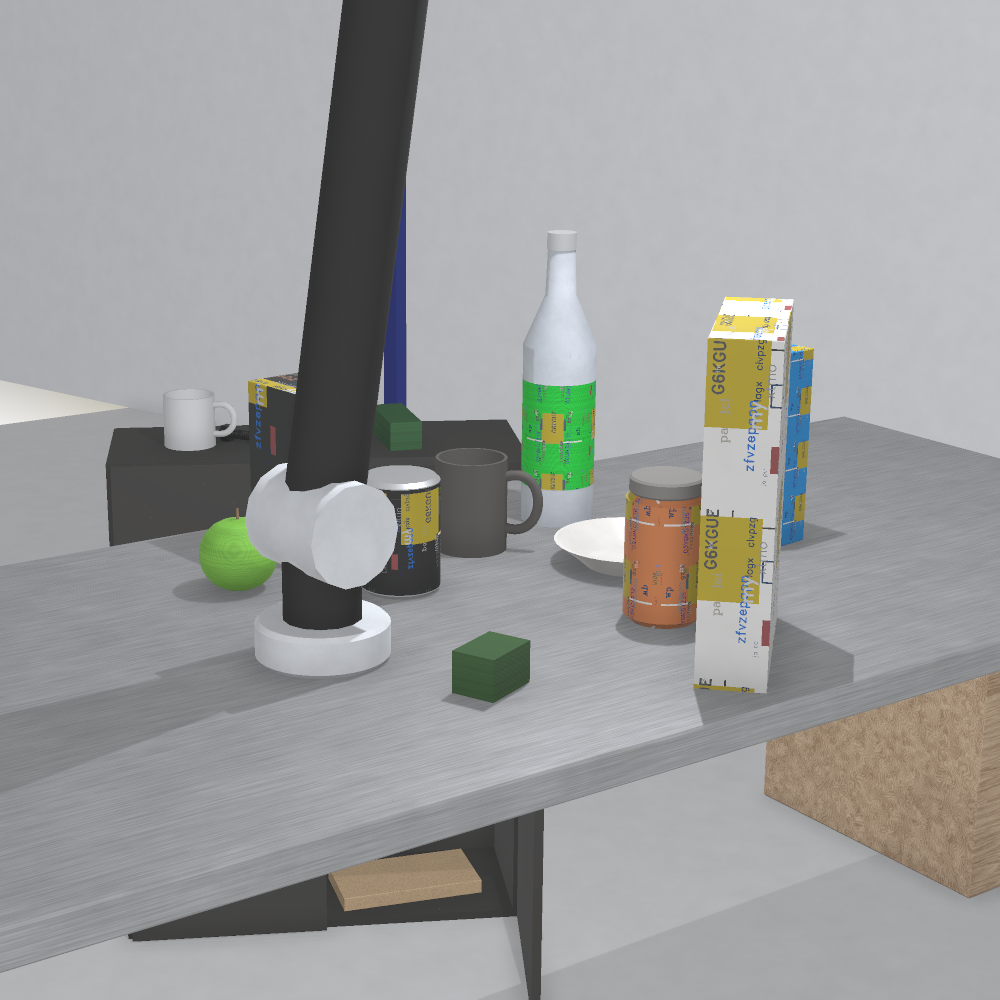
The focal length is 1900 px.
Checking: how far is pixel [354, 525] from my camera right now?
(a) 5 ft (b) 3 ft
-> a
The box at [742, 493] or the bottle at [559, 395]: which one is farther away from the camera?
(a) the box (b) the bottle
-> b
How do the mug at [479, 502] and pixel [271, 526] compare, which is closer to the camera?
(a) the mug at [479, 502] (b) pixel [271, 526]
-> b
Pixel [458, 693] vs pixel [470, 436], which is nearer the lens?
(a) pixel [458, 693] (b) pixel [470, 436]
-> a
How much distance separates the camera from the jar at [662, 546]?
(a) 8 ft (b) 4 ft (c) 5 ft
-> c
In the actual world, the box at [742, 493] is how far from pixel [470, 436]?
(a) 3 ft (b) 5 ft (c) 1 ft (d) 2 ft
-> b
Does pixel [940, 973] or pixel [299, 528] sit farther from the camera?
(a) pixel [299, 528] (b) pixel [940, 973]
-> b
